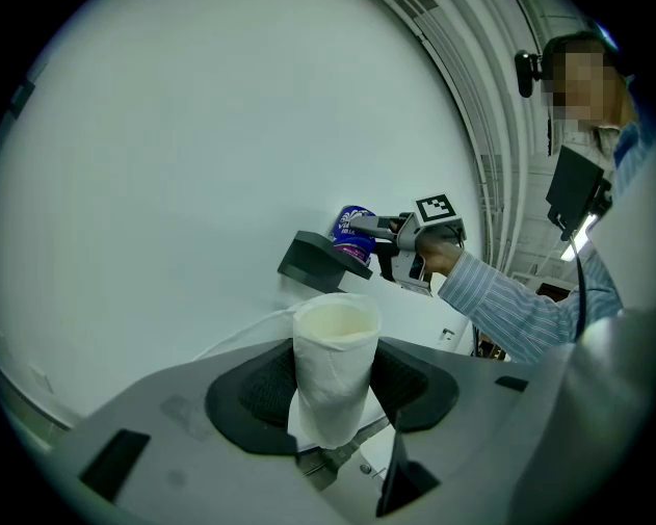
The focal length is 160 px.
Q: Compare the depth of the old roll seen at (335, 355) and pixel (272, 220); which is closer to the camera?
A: The old roll seen at (335, 355)
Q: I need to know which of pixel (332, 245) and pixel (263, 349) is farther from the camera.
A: Pixel (332, 245)
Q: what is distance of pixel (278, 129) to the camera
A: 25.1 centimeters
